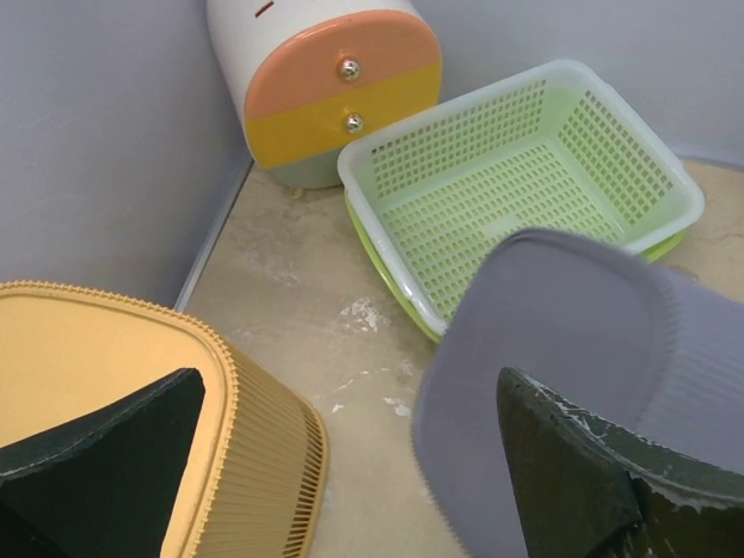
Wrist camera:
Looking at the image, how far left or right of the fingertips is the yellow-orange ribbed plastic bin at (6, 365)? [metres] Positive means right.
-0.205

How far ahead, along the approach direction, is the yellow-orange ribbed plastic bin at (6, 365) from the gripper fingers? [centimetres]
8.3

